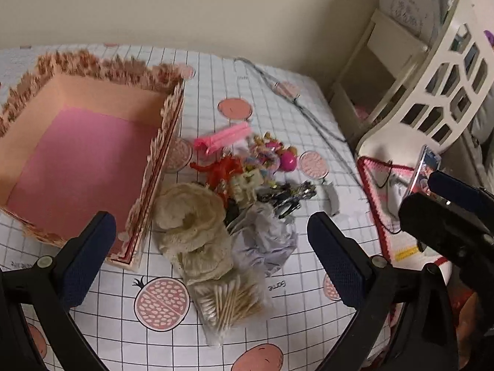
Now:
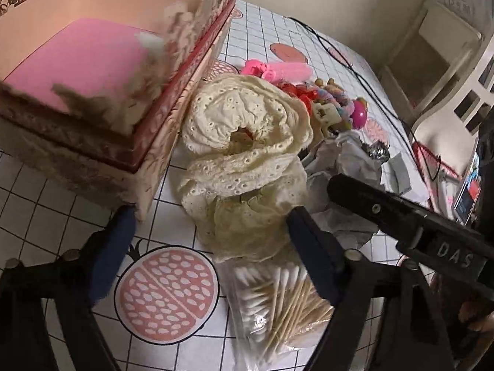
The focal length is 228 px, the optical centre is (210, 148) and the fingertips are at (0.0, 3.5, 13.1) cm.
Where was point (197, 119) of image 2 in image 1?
[161, 215]
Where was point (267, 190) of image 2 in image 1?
[207, 246]
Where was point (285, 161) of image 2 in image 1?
[211, 231]
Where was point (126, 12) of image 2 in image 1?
[100, 103]
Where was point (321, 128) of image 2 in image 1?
[247, 192]
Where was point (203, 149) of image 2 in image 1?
[167, 228]
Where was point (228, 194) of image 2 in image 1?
[186, 251]
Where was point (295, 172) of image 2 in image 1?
[222, 234]
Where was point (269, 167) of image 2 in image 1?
[202, 236]
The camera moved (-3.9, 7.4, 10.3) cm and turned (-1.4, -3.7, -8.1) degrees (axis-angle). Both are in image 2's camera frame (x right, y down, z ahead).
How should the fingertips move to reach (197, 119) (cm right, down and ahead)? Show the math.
Match in image 1: (161, 215)
Lens distortion: small
With the camera's turn undone = (161, 215) rotated by (1.4, 3.7, 8.1) degrees = (168, 202)
Disparity in y = 202 - 119 = 83 px
Pixels from centre = 202 - 148 = 54 px
Depth = (focal length × move down - pixels from centre × move ahead) / disparity = (228 × 7.4 - 54 × 10.3) / 83 = (1687.2 - 556.2) / 83 = 1131 / 83 = 13.6 cm
Right of the camera = (x - centre x) × depth / focal length = (197 - 210) × 13.6 / 228 = -0.8 cm
Down from the camera = (y - centre y) × depth / focal length = (119 - 148) × 13.6 / 228 = -1.7 cm
From the fingertips = (right, down, depth) - fingertips = (-0.8, -1.7, 13.6) - (0.0, 3.5, 13.1) = (-0.8, -5.2, 0.5) cm
Is that point where the fingertips would close? no
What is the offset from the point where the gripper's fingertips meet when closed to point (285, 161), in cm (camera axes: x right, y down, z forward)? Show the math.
Match in image 1: (211, 231)
Lens distortion: small
With the camera's turn undone = (211, 231) rotated by (1.4, 3.7, 8.1) degrees = (214, 225)
Disparity in x = 214 - 285 = -71 px
Pixels from centre = 214 - 210 = 4 px
Depth = (focal length × move right - pixels from centre × move ahead) / disparity = (228 × (-3.9) - 4 × 10.3) / (-71) = (-889.2 - 41.2) / (-71) = -930.4 / (-71) = 13.1 cm
Right of the camera ≈ 4.5 cm
Down from the camera ≈ 0.8 cm
From the fingertips = (right, down, depth) - fingertips = (4.5, 0.8, 13.1) - (0.0, 3.5, 13.1) = (4.5, -2.7, 0.0) cm
Is that point where the fingertips would close? no
